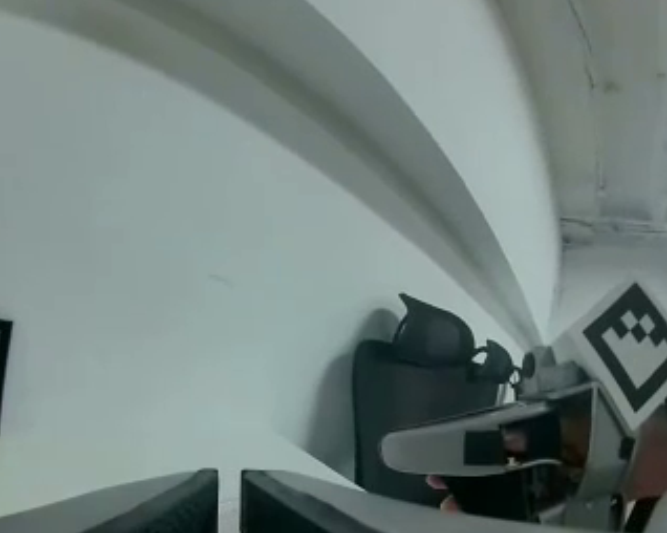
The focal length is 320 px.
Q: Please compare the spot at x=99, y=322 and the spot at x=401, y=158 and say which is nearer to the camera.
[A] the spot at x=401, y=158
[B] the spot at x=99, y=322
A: B
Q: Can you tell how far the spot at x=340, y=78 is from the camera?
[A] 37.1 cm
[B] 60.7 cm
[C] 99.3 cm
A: B
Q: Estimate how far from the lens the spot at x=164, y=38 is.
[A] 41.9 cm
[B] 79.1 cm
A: A
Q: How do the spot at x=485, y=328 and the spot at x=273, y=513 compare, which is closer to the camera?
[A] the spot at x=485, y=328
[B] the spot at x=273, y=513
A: B
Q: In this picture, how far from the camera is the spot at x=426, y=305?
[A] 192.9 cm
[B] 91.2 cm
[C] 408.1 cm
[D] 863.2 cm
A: B
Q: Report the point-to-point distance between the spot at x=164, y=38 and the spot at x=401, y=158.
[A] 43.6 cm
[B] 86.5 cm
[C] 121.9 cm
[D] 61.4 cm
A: D
